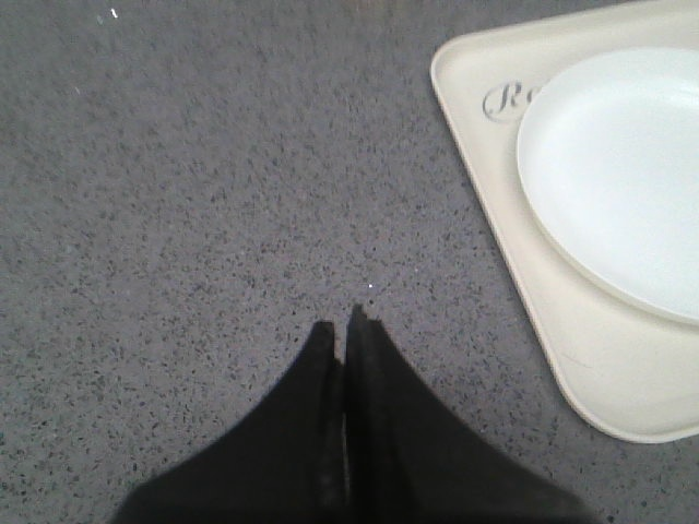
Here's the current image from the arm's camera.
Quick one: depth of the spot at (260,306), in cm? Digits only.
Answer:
28.3
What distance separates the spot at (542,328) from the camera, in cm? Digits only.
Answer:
26.3
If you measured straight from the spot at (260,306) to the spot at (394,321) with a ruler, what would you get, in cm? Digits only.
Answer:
7.1
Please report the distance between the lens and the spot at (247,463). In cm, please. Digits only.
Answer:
6.5
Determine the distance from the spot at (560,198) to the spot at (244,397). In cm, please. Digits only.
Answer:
20.5
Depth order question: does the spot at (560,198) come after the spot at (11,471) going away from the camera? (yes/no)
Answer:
yes
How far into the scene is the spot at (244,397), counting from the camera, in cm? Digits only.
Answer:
25.6
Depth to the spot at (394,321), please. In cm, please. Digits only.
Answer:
27.4
